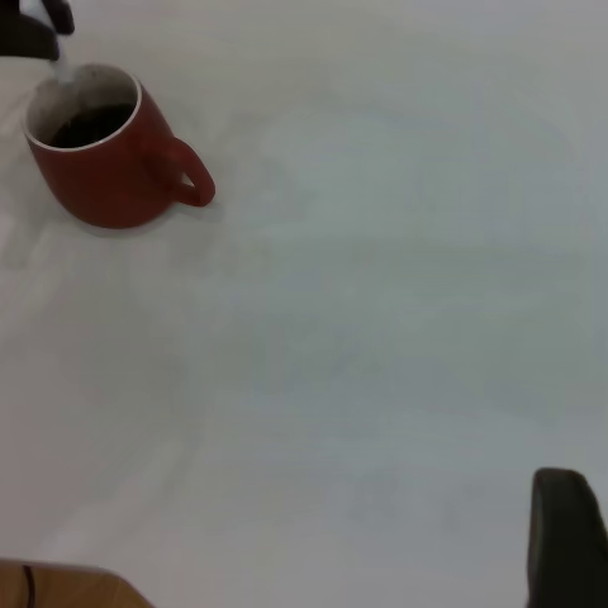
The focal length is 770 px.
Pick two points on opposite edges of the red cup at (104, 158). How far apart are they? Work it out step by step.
Real size ≈ 9.9 cm
Opposite edges: (55, 197), (162, 114)
Size in the image = √((162 - 55)² + (197 - 114)²) = 135 px
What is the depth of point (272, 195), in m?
0.590
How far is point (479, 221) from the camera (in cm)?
57.6
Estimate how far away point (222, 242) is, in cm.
57.1
